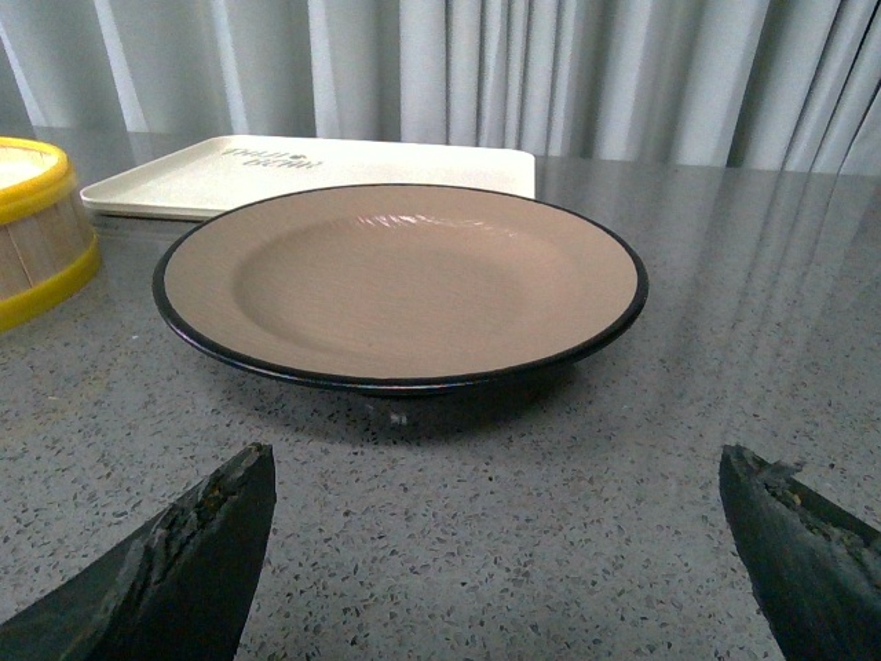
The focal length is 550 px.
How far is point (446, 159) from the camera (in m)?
0.620
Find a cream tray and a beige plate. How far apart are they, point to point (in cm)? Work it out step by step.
Cream tray: pixel (194, 172), depth ≈ 57.1 cm
Beige plate: pixel (398, 282), depth ≈ 29.9 cm
Offset in the image plane ≈ 27.5 cm
Depth offset = 57.1 - 29.9 = 27.2 cm
Straight-line distance = sqrt(offset in the image plane^2 + depth offset^2) = sqrt(27.5^2 + 27.2^2) = 38.7 cm
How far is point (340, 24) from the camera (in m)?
0.627
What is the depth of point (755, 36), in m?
0.574
